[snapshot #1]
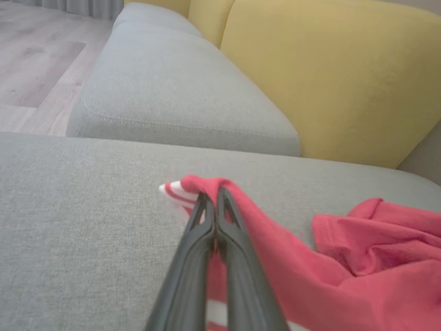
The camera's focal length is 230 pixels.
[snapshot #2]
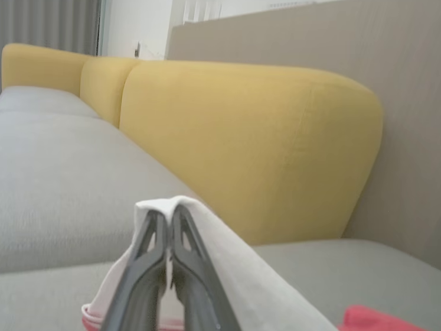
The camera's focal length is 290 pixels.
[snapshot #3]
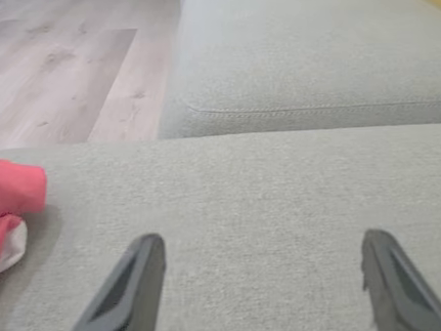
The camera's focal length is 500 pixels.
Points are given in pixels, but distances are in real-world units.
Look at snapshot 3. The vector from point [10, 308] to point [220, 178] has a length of 18 cm.
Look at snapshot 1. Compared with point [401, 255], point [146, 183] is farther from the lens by 6 cm.
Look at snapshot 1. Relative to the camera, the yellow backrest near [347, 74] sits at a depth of 56 cm.
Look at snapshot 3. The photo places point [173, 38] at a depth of 231 cm.
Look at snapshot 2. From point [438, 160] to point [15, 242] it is 85 cm.
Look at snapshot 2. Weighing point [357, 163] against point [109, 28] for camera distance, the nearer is point [357, 163].
